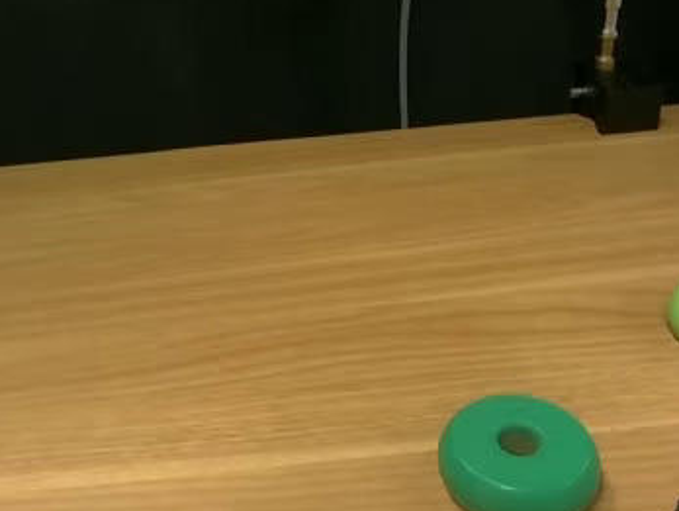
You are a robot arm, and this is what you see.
Looking at point [378, 298] and point [392, 378], what sits nearer the lens is point [392, 378].
Point [325, 404] and point [533, 77] differ in depth, and the closer of them is point [325, 404].
The depth of point [347, 466] is 0.30 m.
Between point [636, 472] and point [47, 8], the object deeper in the scene is point [47, 8].
In the real scene, point [378, 298] and point [636, 472] are separated by 0.16 m, point to point.
